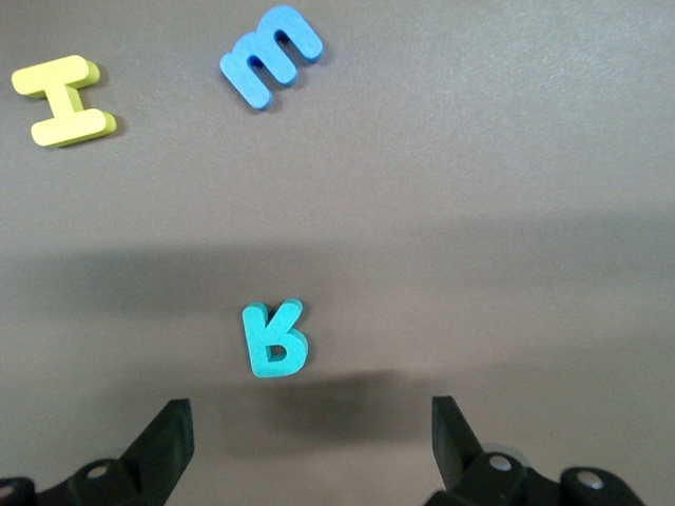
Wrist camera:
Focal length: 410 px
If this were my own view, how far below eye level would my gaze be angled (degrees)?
79°
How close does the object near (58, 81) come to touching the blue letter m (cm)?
4.9 cm
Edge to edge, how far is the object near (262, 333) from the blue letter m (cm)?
7.7 cm
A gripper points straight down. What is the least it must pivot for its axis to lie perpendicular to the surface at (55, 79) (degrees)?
0°
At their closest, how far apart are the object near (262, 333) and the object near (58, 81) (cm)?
9.0 cm
